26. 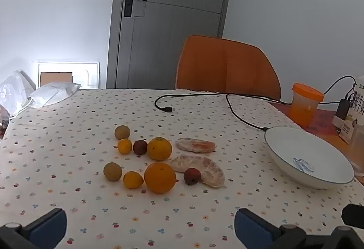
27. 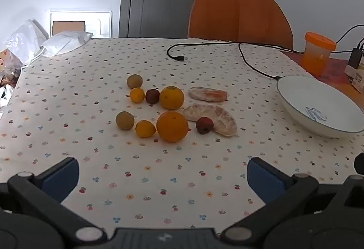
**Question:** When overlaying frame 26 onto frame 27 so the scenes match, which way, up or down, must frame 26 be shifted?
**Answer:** up

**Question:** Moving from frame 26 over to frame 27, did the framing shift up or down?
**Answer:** down

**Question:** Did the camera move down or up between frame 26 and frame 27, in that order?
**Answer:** down

